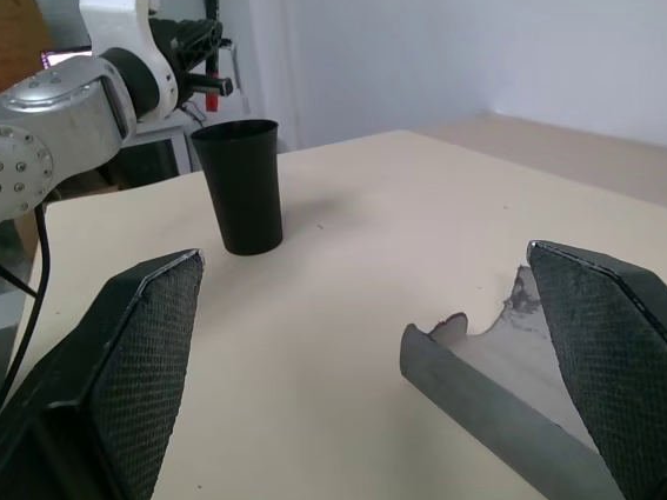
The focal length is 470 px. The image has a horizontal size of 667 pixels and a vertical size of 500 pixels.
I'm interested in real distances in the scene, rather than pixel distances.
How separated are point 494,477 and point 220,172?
0.989 ft

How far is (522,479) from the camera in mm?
227

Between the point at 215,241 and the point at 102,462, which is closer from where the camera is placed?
the point at 102,462

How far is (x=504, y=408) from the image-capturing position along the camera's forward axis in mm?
225

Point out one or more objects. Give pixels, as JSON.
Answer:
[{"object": "upright black cup", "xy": [242, 187]}]

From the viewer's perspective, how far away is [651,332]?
0.066m

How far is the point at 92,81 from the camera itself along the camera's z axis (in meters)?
0.264

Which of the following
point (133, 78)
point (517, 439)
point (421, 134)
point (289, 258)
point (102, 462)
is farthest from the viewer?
point (421, 134)

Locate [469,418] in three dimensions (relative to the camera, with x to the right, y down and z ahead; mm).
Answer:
(72, 88, 248)

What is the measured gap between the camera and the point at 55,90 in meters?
0.250

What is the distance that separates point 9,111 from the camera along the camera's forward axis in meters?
0.236

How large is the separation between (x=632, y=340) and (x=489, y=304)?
29.4cm

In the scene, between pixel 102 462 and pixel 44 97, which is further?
pixel 44 97

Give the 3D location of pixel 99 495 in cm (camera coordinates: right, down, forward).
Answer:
(-3.1, 3.3, 6.1)

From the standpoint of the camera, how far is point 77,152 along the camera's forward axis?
0.264m

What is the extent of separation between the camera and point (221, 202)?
0.426 meters

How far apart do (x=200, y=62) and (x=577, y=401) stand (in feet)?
1.144

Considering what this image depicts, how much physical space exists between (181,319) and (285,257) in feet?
1.188
